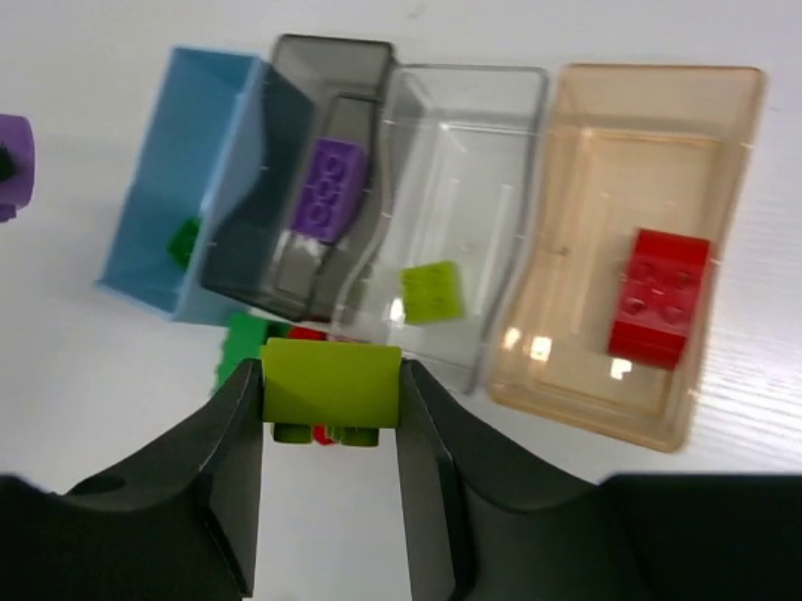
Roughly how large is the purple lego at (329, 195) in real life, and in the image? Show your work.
Actual size ~ 6.3 cm
Opposite edges: (317, 238), (346, 143)
Size in the image = sqrt((346 - 317)**2 + (238 - 143)**2) = 99 px
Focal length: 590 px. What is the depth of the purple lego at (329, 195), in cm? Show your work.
Distance = focal length * actual size / size in the image = 590 * 6.3 / 99 = 37.5 cm
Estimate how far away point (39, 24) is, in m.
0.573
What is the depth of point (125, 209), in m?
0.380
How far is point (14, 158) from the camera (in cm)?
22.8
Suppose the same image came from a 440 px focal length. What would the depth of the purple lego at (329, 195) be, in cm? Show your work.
Distance = focal length * actual size / size in the image = 440 * 6.3 / 99 = 28.0 cm
